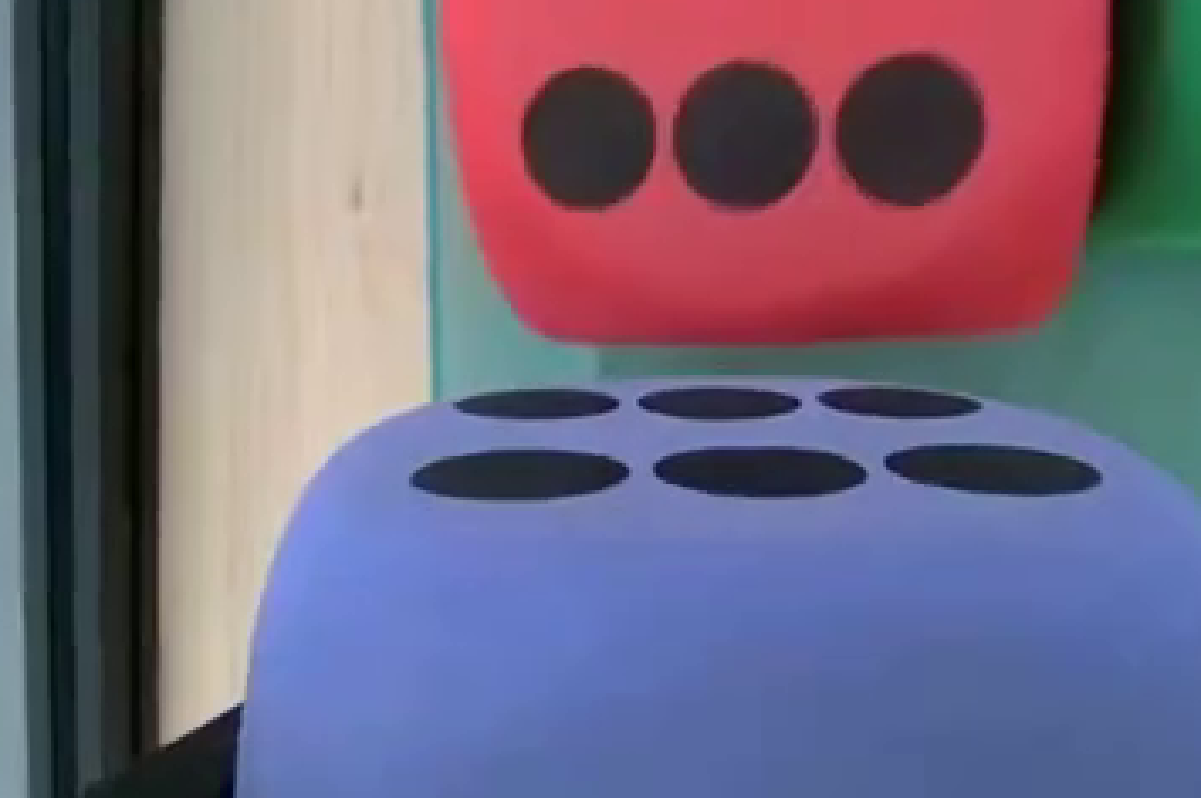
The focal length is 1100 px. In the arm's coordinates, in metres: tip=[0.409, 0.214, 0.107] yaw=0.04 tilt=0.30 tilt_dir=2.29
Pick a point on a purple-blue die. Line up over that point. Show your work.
Purple-blue die: pixel (773, 738)
Spot straight below the gripper: (763, 699)
Offset right in the picture ≈ 0.005 m
Offset up in the picture ≈ 0.012 m (measured parallel to the ground, though from here the point appears below the landing spot)
Picture right, in the arm's axes = (cos(yaw), sin(yaw)) = (cos(0.04), sin(0.04)) = (0.999, 0.040)
Picture up, in the arm's axes = (-sin(yaw), cos(yaw)) = (-0.040, 0.999)
Move = offset right × picture right + offset up × picture up = 0.005 × (0.999, 0.040) + 0.012 × (-0.040, 0.999) = (0.005, 0.012) m
Target = tip + move = (0.409, 0.214) + (0.005, 0.012) = (0.414, 0.226) m
Distance to move = √(0.005² + 0.012²) = 0.013 m
Lined up before moving (within 0.02 m)? 0.013 < 0.02, so yes
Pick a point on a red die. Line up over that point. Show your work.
Red die: pixel (756, 106)
Spot straight below the gripper: (763, 699)
Offset right in the picture ≈ -0.003 m
Offset up in the picture ≈ 0.061 m
Picture right, in the arm's axes = (cos(yaw), sin(yaw)) = (cos(0.04), sin(0.04)) = (0.999, 0.040)
Picture up, in the arm's axes = (-sin(yaw), cos(yaw)) = (-0.040, 0.999)
Move = offset right × picture right + offset up × picture up = -0.003 × (0.999, 0.040) + 0.061 × (-0.040, 0.999) = (-0.005, 0.061) m
Target = tip + move = (0.409, 0.214) + (-0.005, 0.061) = (0.404, 0.275) m
Distance to move = √((-0.005)² + 0.061²) = 0.061 m
Lined up before moving (within 0.02 m)? 0.061 ≥ 0.02, so no
